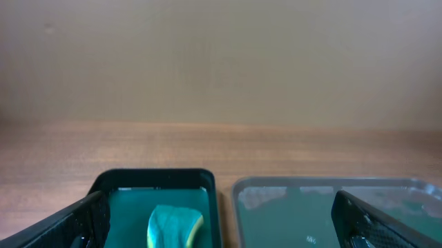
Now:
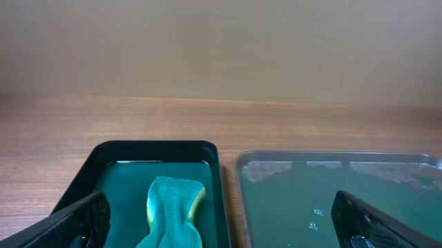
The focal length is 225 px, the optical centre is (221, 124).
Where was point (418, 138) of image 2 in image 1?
[408, 161]
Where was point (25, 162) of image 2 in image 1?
[29, 190]
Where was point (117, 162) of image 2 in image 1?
[118, 189]
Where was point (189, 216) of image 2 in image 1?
[187, 245]
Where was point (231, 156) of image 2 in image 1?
[228, 182]
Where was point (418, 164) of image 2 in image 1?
[408, 189]
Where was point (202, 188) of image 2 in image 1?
[200, 216]
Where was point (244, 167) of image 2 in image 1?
[241, 194]
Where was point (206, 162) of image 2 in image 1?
[204, 189]
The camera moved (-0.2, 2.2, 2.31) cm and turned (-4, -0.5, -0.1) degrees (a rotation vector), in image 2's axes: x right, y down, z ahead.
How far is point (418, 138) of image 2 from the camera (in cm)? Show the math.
In image 1: (408, 161)
Lens distortion: small
With the camera's turn undone = (408, 161) rotated by (4, 0.5, 0.1) degrees = (410, 146)
Shift in x = 410 − 418 = -8 px, too small to triangulate
Estimated depth ≈ 51.8 cm
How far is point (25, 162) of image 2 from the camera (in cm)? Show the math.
In image 1: (29, 190)
Lens distortion: small
With the camera's turn undone = (29, 190) rotated by (4, 0.5, 0.1) degrees = (36, 173)
Shift in x = 36 − 25 = 11 px
Pixels from centre = 36 − 221 = -185 px
Depth = (focal length × move right − pixels from centre × move ahead) / shift = (225 × (-0.2) − (-185) × 2.31) / 11 = (-45 − (-427.35)) / 11 = 382.35 / 11 = 34.8 cm
